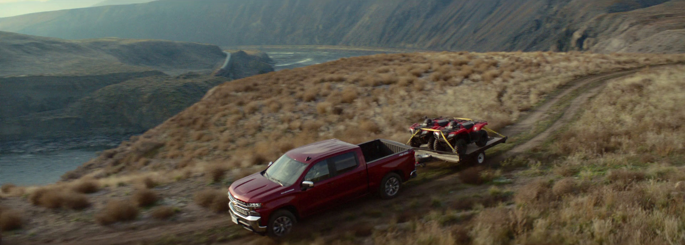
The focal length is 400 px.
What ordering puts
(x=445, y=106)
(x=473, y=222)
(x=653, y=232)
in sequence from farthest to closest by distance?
(x=445, y=106) → (x=473, y=222) → (x=653, y=232)

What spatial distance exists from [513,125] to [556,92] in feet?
23.8

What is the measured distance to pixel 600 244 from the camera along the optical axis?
6.67 m

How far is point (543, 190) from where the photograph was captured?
9266 mm

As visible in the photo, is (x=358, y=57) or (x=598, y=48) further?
(x=598, y=48)

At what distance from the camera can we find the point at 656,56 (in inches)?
1259

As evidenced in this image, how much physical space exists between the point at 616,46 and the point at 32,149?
3613 inches

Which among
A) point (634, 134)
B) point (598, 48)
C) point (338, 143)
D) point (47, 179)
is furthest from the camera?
point (598, 48)

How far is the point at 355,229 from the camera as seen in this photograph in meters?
8.69

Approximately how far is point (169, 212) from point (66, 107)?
63.7 m

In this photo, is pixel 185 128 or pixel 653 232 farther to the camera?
pixel 185 128

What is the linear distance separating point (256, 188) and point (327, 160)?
1749mm

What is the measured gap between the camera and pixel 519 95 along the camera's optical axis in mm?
22016

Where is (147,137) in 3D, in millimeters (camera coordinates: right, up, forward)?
(-12277, -941, 25031)

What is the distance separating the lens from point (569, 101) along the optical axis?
64.5ft

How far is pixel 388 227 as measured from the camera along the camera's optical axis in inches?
341

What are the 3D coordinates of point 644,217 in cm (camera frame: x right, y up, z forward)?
(542, -171, 715)

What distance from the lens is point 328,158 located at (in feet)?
31.1

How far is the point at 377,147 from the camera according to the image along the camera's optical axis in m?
11.6

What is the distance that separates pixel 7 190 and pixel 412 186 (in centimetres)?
1342

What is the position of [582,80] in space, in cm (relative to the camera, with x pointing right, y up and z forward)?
(1464, 256, 2427)

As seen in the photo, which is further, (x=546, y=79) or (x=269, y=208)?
(x=546, y=79)

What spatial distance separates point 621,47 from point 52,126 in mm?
90784
